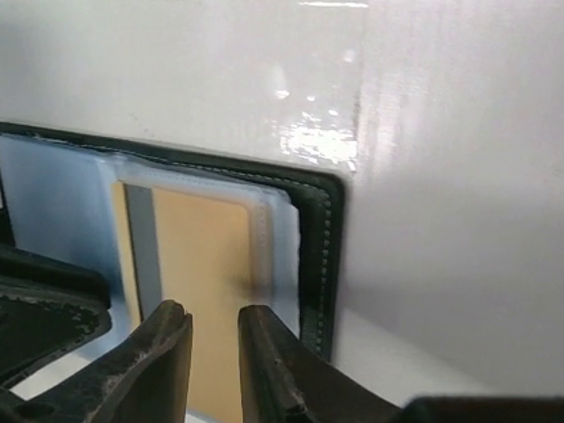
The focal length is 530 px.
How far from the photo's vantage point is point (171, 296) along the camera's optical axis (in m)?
0.173

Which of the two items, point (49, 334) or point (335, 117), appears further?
point (49, 334)

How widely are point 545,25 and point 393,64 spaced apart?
3.1 cm

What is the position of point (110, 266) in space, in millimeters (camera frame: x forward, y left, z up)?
(187, 62, -20)

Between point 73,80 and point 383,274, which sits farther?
point 73,80

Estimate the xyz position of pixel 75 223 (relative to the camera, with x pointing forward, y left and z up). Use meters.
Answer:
(0.189, 0.076, -0.004)

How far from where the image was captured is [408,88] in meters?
0.130

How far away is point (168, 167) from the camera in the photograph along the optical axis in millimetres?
164

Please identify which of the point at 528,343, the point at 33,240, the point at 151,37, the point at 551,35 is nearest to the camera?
the point at 551,35

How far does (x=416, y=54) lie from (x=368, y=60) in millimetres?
11

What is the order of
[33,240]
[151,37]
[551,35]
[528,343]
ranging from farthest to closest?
[33,240] > [151,37] > [528,343] > [551,35]

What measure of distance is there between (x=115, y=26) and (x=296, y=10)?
62 mm

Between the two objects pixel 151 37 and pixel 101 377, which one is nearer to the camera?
pixel 101 377

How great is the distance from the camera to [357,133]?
139mm

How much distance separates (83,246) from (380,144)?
11.6cm

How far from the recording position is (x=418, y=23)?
0.124m

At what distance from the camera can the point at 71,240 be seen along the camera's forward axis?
0.634ft

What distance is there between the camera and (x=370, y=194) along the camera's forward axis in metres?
0.141

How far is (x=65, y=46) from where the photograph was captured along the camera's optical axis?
176 millimetres

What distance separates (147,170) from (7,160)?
7.5 centimetres

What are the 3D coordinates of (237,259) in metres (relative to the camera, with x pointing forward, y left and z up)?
(0.156, 0.013, -0.015)

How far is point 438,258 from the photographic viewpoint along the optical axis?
0.139 meters

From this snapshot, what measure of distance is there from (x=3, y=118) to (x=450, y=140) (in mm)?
169
